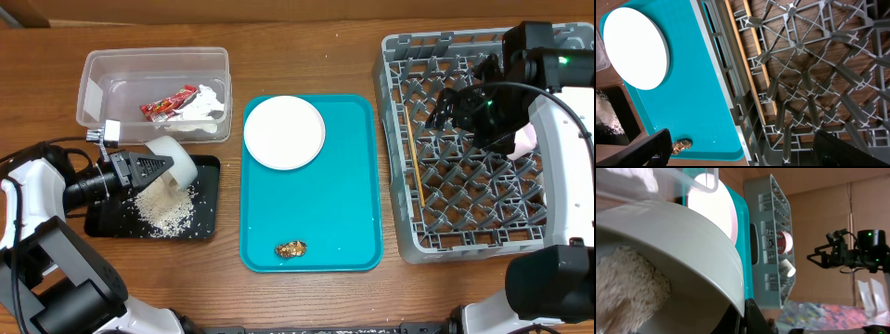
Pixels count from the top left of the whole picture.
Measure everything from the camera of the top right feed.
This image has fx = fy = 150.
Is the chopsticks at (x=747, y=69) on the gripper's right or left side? Right.
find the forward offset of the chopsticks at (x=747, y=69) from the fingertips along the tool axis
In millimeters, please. Approximately 189 millimeters.
